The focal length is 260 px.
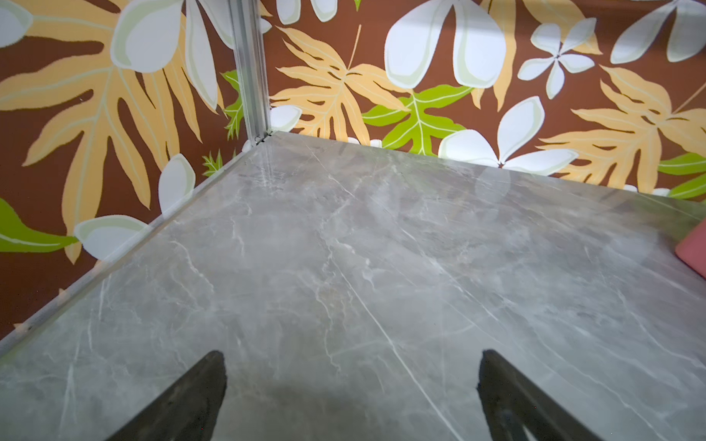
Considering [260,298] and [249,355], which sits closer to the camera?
[249,355]

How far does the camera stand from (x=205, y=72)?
38.1 centimetres

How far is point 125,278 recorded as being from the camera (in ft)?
0.732

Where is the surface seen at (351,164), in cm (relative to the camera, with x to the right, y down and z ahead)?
(-0.2, -8.4, 41.5)

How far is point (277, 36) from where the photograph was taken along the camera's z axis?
1.462ft

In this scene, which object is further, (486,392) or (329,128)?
(329,128)

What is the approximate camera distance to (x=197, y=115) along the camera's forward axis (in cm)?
38.1

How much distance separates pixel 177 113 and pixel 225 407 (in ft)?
1.132

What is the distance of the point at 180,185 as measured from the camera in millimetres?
371

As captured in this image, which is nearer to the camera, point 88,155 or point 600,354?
point 600,354

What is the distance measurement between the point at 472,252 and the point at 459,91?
0.287 meters

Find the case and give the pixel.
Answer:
(701,260)

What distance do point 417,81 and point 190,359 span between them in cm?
46.5

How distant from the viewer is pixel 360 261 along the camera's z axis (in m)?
0.260

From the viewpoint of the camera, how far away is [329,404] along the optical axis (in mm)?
165

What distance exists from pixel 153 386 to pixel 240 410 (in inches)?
2.35

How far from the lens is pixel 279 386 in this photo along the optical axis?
0.560ft

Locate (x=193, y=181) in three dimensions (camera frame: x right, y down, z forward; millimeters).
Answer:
(-245, -56, 395)
